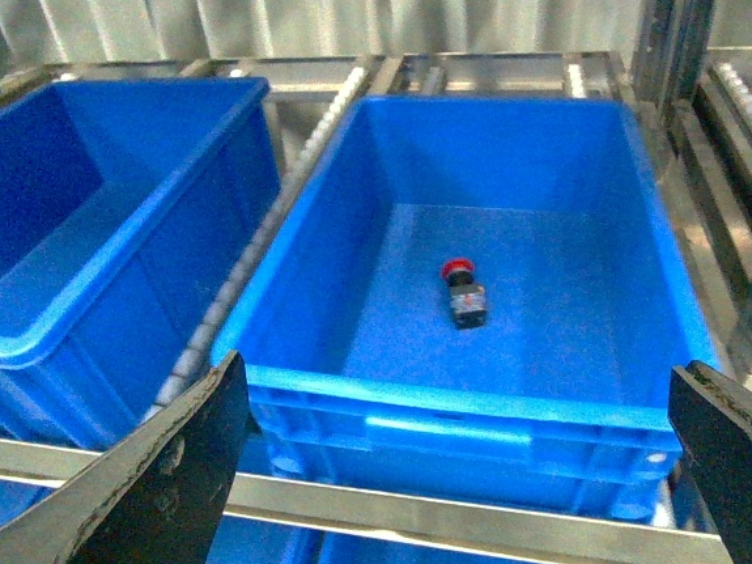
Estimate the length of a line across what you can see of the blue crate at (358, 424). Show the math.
Real size: about 34.1 cm
Opposite edges: (260, 266), (702, 321)
Size in the image = sqrt((702 - 260)^2 + (321 - 266)^2) = 445 px
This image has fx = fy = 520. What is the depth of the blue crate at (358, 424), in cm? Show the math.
Distance from the camera = focal length * real size / size in the image = 520 * 34.1 / 445 = 39.8 cm
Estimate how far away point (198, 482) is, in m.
0.082
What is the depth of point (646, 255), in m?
0.469
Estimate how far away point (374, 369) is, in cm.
54.2
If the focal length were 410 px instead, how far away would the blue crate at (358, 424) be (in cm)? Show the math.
Distance from the camera = focal length * real size / size in the image = 410 * 34.1 / 445 = 31.4 cm
